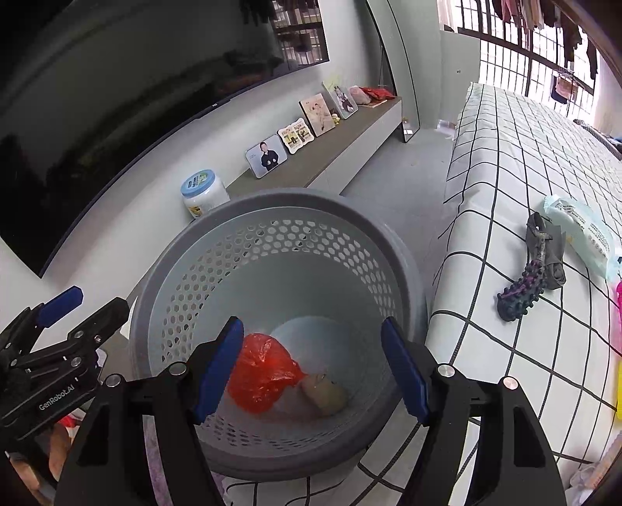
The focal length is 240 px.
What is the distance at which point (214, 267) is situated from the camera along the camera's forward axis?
0.910 ft

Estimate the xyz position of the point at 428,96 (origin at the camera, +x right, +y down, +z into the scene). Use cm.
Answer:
(101.4, -146.5, 150.4)

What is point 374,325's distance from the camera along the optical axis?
0.27 m

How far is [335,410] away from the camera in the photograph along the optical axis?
0.966 feet

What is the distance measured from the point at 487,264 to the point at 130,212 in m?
0.83

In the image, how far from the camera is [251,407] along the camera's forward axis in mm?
252

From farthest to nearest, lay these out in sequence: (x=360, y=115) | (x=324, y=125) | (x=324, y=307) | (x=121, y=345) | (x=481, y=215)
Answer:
(x=360, y=115)
(x=324, y=125)
(x=121, y=345)
(x=324, y=307)
(x=481, y=215)

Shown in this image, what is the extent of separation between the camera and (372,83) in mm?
1444

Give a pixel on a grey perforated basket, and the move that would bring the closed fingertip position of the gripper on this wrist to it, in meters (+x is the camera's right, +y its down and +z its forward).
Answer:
[271,249], offset (-0.052, -0.057, 0.171)

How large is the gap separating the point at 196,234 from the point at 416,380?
0.819 feet

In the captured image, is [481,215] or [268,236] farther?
[268,236]

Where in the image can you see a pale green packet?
(579, 230)

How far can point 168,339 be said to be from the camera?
0.22 m

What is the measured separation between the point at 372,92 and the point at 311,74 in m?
0.46

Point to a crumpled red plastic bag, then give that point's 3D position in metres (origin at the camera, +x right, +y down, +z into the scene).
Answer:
(260,373), at (-0.063, 0.133, 0.267)

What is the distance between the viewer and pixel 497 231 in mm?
139

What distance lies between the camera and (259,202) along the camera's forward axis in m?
0.25

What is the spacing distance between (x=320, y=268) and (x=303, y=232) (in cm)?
5.7

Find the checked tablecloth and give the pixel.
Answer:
[505, 155]

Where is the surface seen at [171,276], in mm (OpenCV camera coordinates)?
(-155, 12, 231)

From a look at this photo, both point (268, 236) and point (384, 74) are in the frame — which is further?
point (384, 74)
